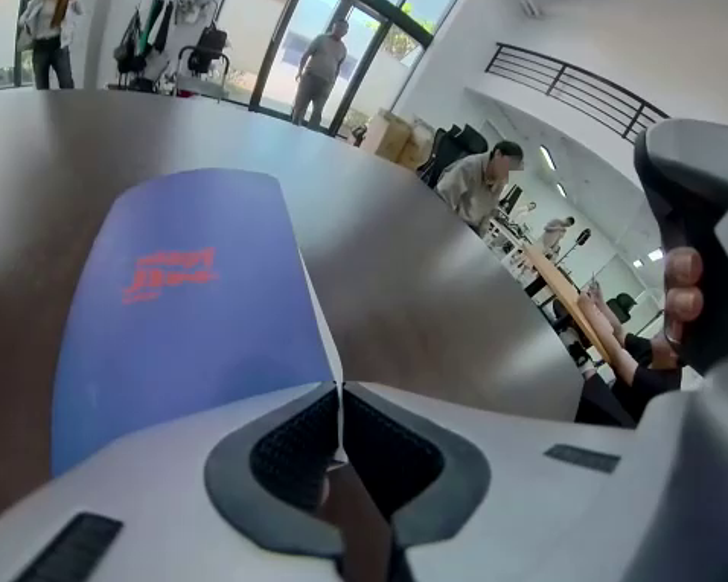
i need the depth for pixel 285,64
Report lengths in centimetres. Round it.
Depth: 256 cm.
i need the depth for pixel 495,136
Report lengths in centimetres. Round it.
Depth: 509 cm.
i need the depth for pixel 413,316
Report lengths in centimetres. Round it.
Depth: 25 cm.
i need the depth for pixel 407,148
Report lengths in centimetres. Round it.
Depth: 368 cm.
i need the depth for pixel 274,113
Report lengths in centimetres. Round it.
Depth: 314 cm.
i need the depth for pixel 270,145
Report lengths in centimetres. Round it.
Depth: 35 cm.
